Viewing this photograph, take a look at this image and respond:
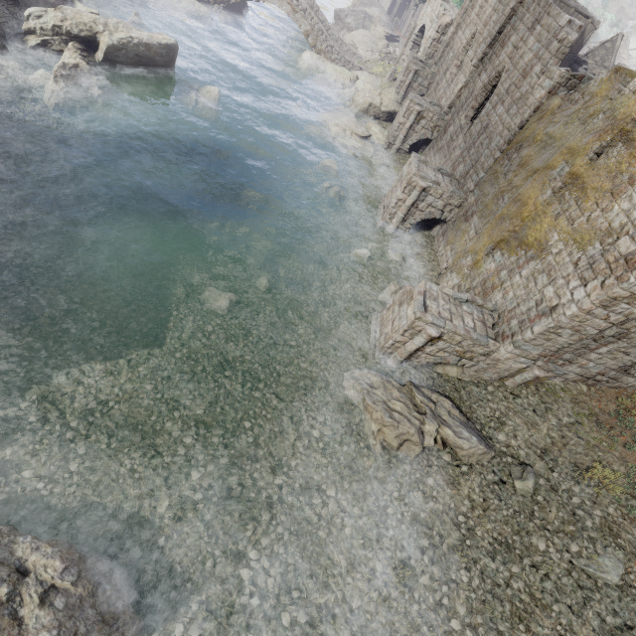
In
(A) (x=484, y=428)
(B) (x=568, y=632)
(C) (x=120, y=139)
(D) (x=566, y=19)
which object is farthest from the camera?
(C) (x=120, y=139)

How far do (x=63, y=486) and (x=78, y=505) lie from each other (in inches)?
24.1

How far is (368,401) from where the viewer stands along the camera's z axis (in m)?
10.3

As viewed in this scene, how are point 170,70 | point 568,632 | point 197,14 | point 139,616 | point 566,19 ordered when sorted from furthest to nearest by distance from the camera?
point 197,14, point 170,70, point 566,19, point 568,632, point 139,616

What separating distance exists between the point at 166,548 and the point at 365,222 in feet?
56.4

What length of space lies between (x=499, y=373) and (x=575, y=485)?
13.2ft

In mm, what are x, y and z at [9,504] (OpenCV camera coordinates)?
(-7061, 4264, 7277)

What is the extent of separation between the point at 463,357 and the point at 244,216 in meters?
12.6

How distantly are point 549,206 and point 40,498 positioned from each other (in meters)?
17.4

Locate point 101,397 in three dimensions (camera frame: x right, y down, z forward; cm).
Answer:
(-628, 232, 924)

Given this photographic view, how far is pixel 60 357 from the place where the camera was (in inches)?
375

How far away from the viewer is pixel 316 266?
1574 cm

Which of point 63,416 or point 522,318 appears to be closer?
point 63,416

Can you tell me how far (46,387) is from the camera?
29.3 ft

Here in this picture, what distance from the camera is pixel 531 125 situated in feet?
44.3

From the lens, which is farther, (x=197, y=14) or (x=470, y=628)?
(x=197, y=14)

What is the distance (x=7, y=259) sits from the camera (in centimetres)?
1060

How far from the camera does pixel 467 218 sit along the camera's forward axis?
16.1 m

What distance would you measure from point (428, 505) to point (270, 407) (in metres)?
5.67

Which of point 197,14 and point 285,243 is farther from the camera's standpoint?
point 197,14

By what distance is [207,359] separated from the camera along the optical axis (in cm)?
1105

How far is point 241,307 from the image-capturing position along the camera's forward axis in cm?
1294

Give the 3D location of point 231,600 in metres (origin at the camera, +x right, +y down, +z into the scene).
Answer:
(-2.04, 6.62, 7.45)
